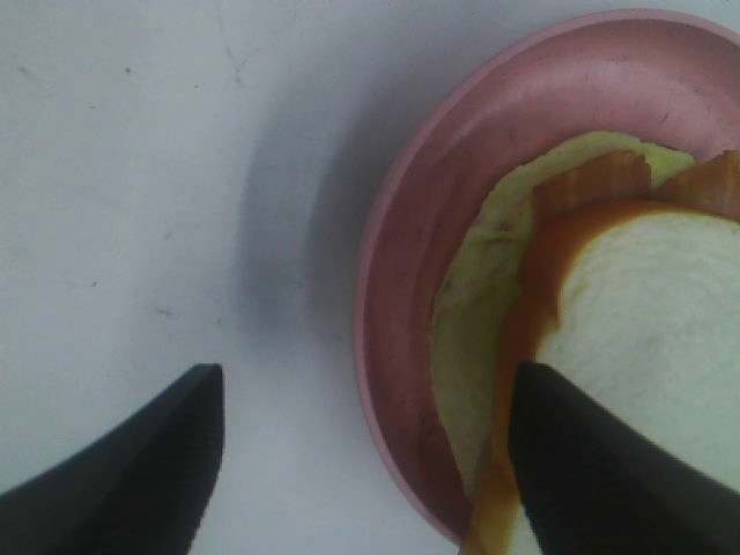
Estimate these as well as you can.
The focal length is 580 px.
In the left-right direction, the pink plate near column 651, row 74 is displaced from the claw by 4.2 inches to the right.
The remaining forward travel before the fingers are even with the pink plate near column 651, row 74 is 4.8 inches.
